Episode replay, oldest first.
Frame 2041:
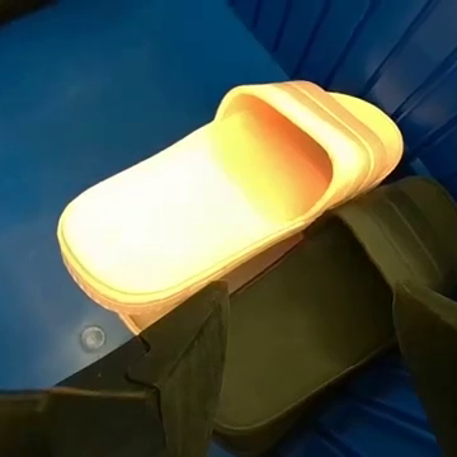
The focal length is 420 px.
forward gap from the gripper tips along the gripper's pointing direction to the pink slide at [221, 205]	13.6 cm
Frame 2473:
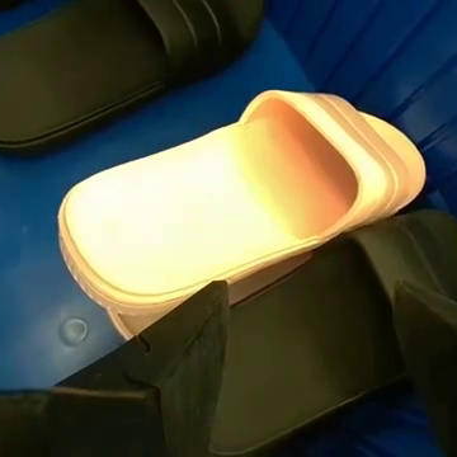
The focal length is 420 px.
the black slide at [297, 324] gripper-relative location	left 0.3 cm; down 8.3 cm; forward 11.3 cm
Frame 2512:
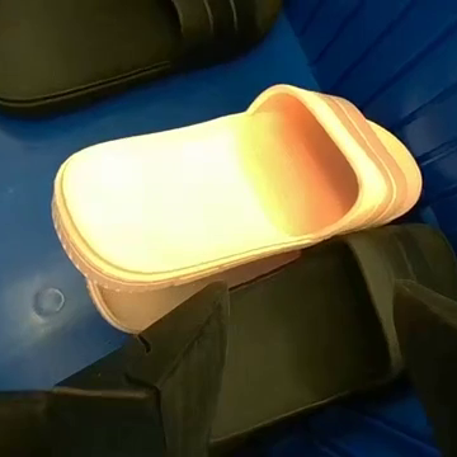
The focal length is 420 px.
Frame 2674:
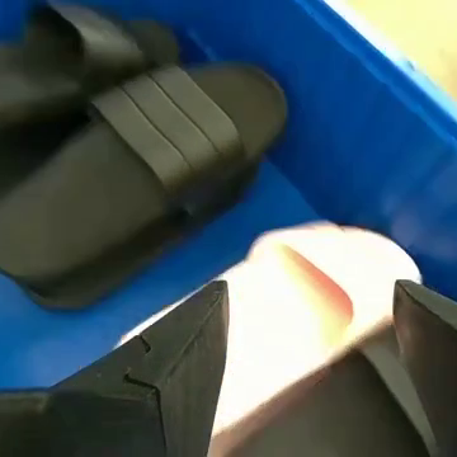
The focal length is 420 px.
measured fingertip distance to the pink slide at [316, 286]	19.2 cm
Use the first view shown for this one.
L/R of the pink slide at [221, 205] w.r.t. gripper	left
